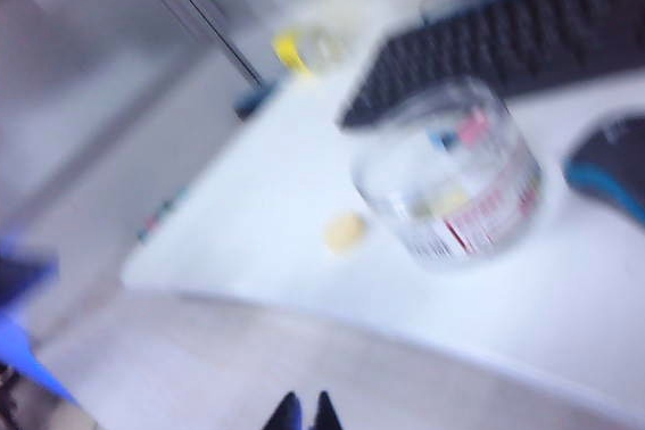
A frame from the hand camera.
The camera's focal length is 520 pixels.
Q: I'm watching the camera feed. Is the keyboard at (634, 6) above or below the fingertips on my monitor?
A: Above.
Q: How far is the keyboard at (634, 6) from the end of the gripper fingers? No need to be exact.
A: 36 centimeters.
